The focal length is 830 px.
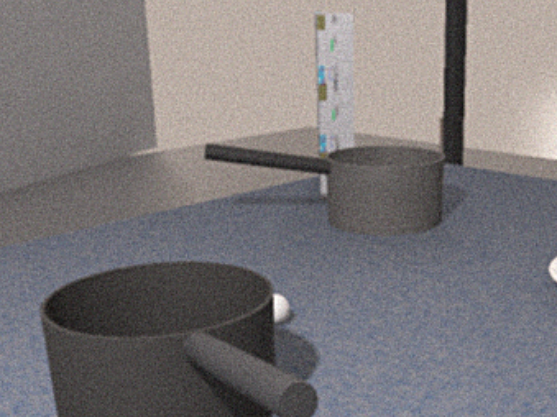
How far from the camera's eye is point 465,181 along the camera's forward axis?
4.743 feet

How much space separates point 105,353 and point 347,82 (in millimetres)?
815

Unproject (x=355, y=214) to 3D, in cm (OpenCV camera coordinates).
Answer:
(10.6, 0.8, 113.6)

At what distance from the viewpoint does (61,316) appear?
2.204ft

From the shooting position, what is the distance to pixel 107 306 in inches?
28.12

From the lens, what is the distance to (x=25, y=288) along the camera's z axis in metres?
0.97

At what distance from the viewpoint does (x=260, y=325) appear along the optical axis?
0.61 metres

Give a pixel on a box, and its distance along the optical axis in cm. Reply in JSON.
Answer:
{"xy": [334, 84], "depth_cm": 130.1}

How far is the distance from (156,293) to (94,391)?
157 mm

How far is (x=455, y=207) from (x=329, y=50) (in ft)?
1.01

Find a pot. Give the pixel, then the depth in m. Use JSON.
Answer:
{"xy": [365, 187], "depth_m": 1.118}

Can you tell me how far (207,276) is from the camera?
2.375 ft

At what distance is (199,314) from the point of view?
734 millimetres

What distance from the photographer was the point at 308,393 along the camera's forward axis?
0.42 m

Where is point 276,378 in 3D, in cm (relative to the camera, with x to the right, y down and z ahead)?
(-0.1, 8.8, 43.3)
